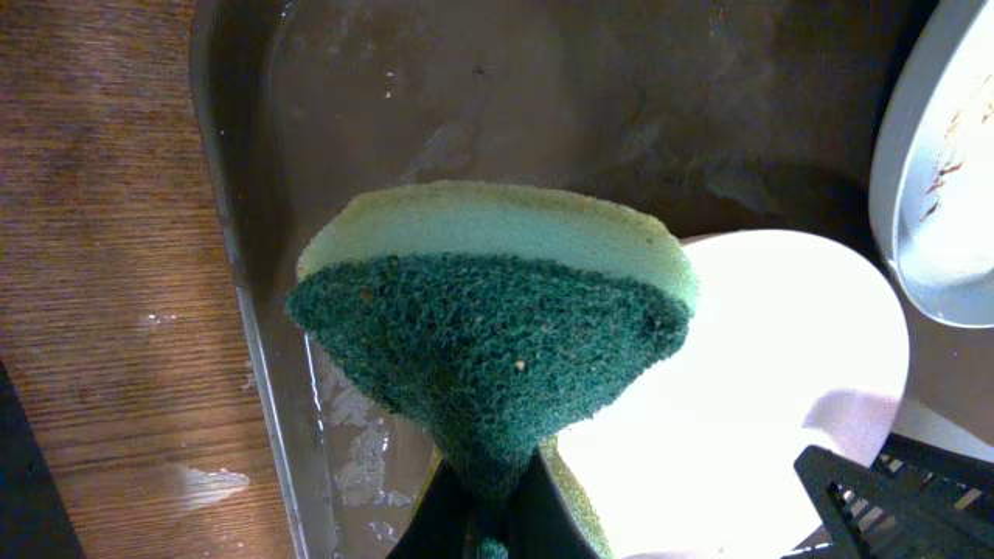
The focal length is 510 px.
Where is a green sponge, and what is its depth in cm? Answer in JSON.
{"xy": [491, 300], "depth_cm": 6.5}
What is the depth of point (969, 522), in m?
0.17
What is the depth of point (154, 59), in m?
0.13
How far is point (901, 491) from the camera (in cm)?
18.1
